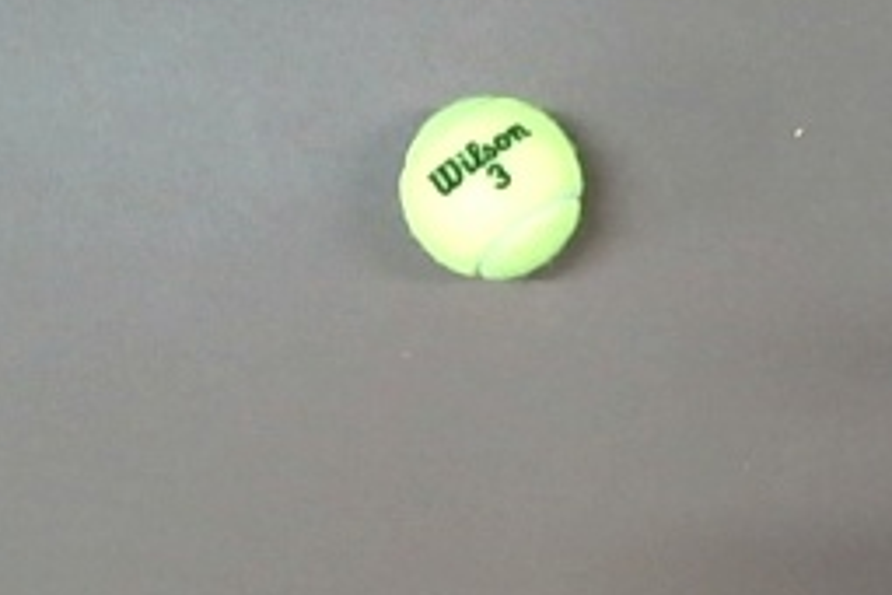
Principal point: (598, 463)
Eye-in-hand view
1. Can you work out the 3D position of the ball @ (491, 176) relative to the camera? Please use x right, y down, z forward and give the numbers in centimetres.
-3.9, -10.3, 49.0
